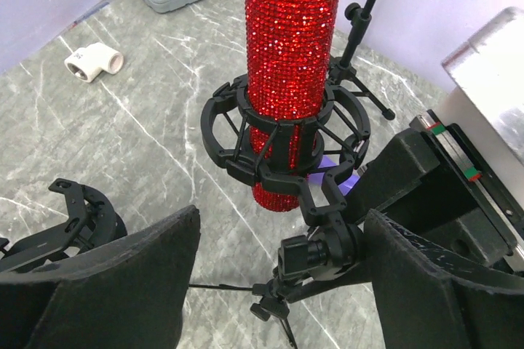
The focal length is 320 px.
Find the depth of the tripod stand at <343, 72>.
18.2 inches.
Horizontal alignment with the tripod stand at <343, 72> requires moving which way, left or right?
Right.
